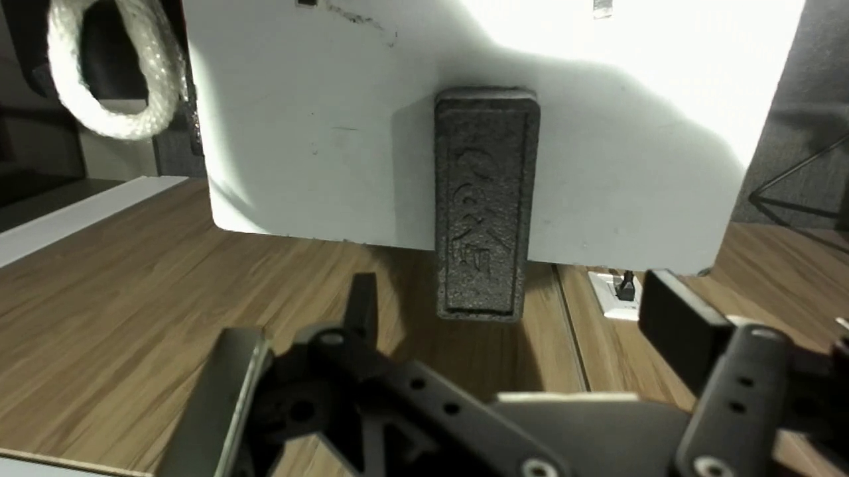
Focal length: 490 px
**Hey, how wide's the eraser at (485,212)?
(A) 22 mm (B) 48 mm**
B

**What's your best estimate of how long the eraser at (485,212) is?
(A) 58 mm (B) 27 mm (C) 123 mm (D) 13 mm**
C

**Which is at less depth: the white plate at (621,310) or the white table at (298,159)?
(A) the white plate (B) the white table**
B

